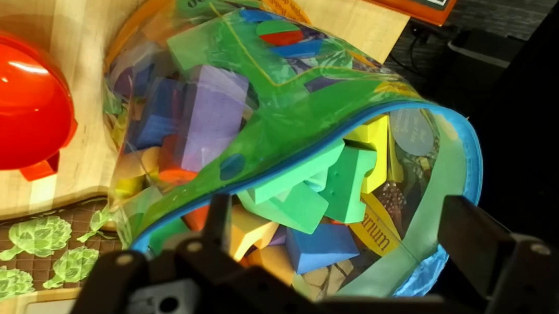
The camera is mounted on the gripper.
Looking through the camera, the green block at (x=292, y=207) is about 34.9cm away.
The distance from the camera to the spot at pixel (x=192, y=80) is 27.3cm.
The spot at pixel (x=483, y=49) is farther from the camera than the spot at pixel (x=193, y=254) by 169.3cm.
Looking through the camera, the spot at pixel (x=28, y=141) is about 40.8cm away.
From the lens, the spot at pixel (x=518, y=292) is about 9.0cm away.
